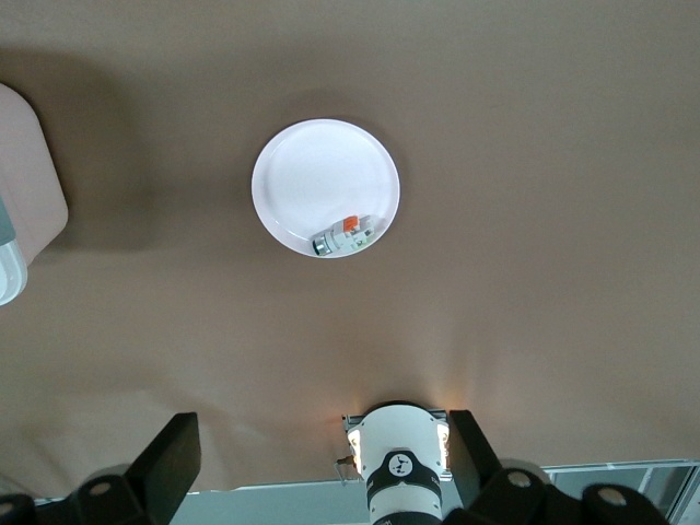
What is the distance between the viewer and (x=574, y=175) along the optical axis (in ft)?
1.734

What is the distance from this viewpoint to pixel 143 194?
1.808ft

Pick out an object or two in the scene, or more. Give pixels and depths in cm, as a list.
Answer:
- box (28,186): 46.6 cm

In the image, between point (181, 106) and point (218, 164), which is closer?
point (181, 106)

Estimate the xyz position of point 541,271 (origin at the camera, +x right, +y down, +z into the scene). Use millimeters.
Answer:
(271, 11, 604)

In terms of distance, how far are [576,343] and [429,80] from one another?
0.477m

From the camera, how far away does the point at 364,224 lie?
1.791 feet

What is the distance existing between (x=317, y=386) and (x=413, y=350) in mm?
182

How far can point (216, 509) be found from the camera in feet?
3.140

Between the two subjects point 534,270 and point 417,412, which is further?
point 417,412

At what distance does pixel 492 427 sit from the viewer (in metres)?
0.785

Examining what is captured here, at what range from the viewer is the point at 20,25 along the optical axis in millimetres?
452

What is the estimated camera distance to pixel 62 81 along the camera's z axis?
480 millimetres

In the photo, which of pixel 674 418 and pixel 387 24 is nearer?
pixel 387 24

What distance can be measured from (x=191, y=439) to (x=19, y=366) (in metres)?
0.786

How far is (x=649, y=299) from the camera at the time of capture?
0.626 metres

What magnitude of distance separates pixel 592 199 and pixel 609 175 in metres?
0.035

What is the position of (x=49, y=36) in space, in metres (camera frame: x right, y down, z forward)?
(-0.329, -0.248, 0.457)
